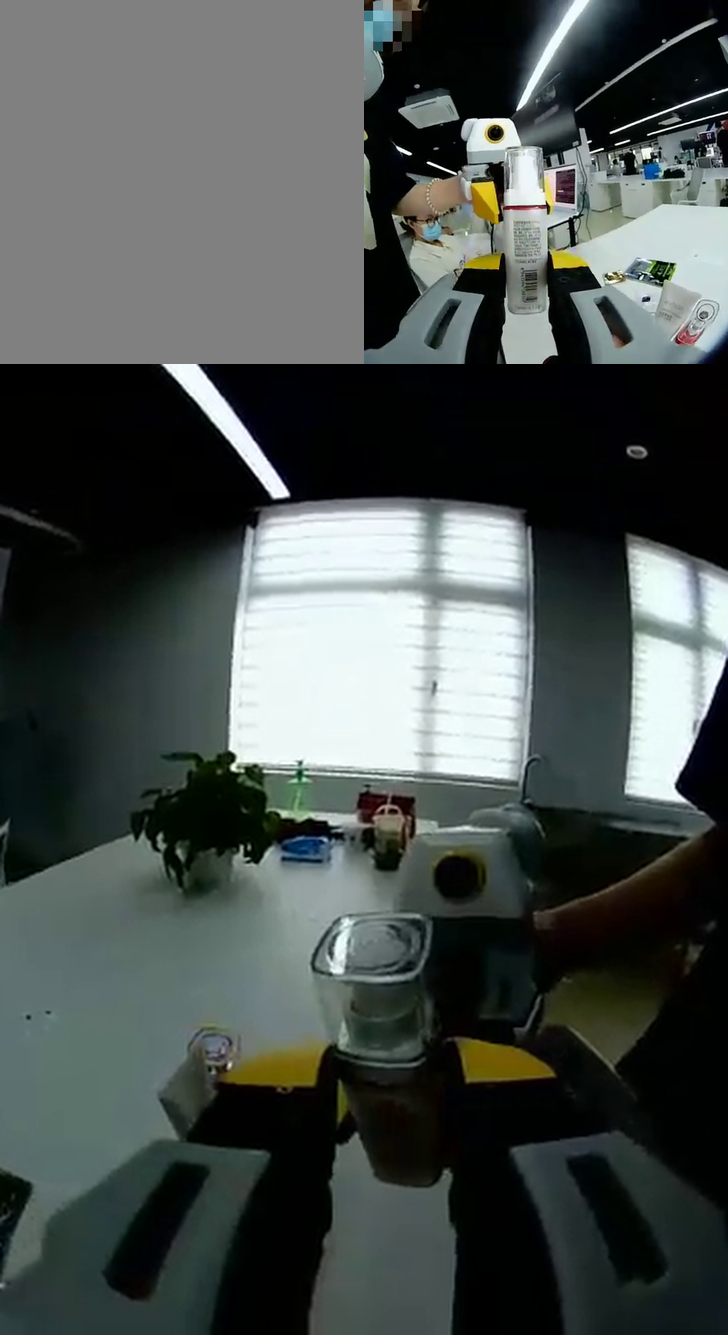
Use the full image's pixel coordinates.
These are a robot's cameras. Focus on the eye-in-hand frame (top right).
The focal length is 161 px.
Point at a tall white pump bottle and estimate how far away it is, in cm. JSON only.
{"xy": [525, 250], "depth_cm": 9.5}
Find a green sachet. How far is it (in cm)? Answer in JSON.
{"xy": [650, 270], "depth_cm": 31.8}
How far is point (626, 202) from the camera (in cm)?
257.3
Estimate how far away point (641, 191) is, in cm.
221.6
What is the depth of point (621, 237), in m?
0.624
